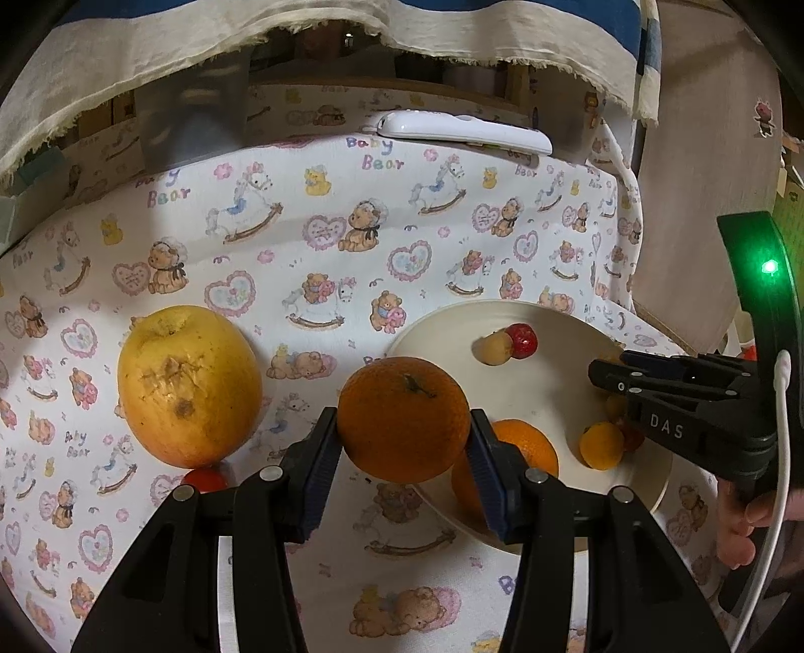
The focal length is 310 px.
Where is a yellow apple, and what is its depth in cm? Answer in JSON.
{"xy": [188, 384], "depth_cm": 11.1}
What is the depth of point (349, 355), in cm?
22.3
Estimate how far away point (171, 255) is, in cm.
14.4
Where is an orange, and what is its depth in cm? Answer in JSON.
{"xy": [404, 418], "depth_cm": 9.6}
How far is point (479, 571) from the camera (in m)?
0.110
